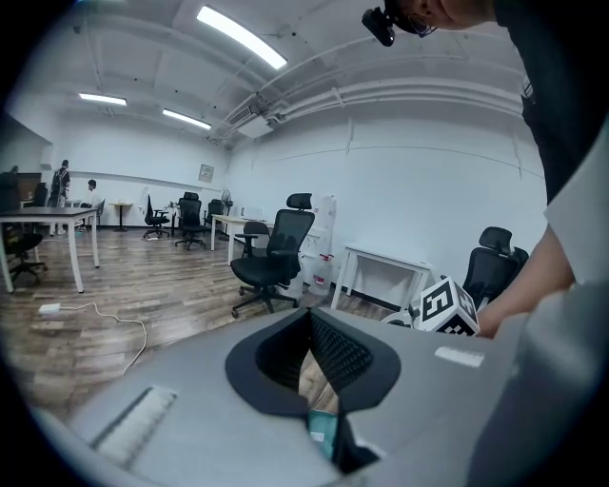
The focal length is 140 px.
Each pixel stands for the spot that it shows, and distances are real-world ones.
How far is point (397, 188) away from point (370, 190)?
346 millimetres

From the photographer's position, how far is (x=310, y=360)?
80.5 centimetres

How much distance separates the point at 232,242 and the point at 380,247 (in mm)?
2094

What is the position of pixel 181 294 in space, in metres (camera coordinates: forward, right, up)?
(1.148, -1.262, -0.545)

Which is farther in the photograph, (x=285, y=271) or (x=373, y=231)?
(x=373, y=231)

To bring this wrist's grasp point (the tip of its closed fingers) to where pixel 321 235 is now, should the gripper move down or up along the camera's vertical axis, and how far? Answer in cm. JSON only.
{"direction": "up", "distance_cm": 13.2}

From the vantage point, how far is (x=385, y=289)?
5.473 ft

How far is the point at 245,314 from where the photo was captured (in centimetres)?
117.6

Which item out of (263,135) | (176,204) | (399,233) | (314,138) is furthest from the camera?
(263,135)

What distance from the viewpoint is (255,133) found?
9.260ft

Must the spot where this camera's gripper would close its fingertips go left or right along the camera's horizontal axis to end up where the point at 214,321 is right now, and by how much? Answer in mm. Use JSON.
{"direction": "left", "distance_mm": 757}

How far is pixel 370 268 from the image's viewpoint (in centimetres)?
178.8

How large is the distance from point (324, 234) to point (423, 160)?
1645 millimetres

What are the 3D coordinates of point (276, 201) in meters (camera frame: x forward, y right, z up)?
(2.788, -0.569, 0.806)

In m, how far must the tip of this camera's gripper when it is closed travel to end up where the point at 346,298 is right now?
1.933

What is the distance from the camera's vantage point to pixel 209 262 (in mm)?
2059

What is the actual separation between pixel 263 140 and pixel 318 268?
3414 mm

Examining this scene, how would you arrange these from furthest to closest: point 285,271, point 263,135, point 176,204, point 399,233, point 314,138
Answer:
1. point 263,135
2. point 176,204
3. point 314,138
4. point 399,233
5. point 285,271

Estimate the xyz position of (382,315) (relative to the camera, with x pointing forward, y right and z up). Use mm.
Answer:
(1486, 925, -891)

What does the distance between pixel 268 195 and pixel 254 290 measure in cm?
215.3

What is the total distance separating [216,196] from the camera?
4278 millimetres

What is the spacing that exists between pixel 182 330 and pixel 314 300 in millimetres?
1357

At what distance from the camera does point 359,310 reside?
1549 millimetres

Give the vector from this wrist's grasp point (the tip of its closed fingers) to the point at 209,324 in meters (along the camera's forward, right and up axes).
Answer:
(0.821, -0.769, -0.619)

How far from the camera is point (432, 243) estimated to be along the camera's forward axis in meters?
1.346

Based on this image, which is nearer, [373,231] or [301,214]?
[301,214]

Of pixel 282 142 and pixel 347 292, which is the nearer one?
pixel 347 292
